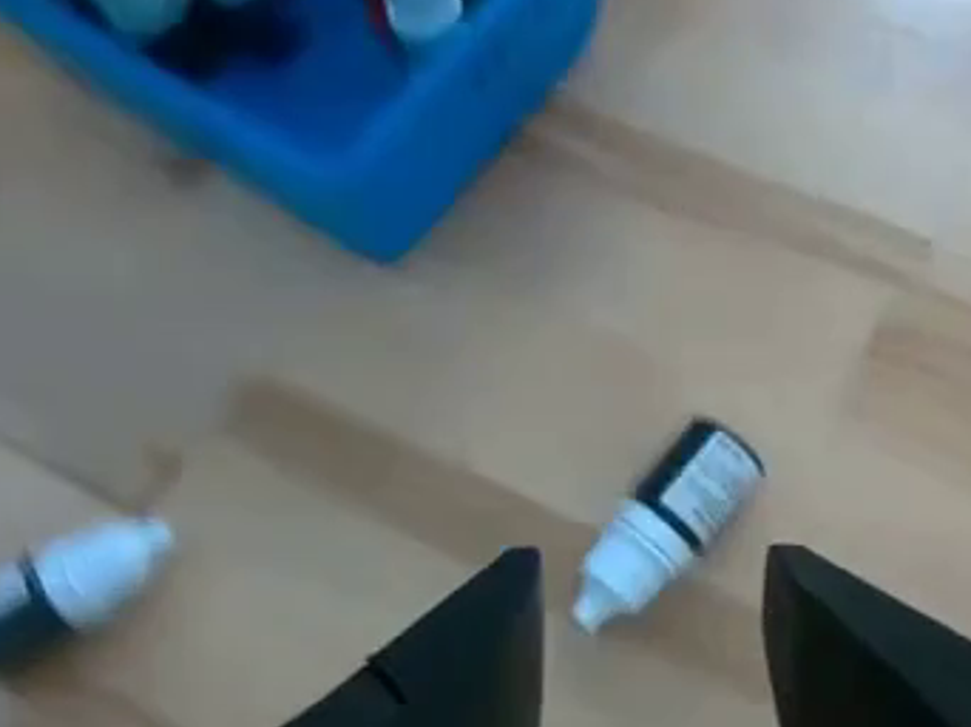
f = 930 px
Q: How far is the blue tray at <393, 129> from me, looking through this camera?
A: The distance between the camera and the blue tray at <393, 129> comes out to 6.8 inches.
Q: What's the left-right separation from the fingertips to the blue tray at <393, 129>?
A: Laterally, the blue tray at <393, 129> lies away from the gripper tips by 1.8 inches to the left.
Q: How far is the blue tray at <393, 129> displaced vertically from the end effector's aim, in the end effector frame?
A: For the arm to point straight at the blue tray at <393, 129>, its up/down shift in the gripper's own frame is 2.0 inches up.
